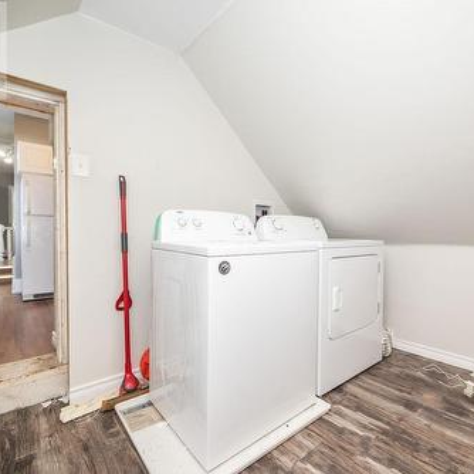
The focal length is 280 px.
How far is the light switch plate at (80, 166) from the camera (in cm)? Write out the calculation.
Edge pixels: (80, 153), (80, 176)
Real span ≈ 13.1 cm
Apparent span = 176 - 153 = 23 px
Distance = focal length * real span / apparent span = 280 * 13.1 / 23 = 159.5 cm
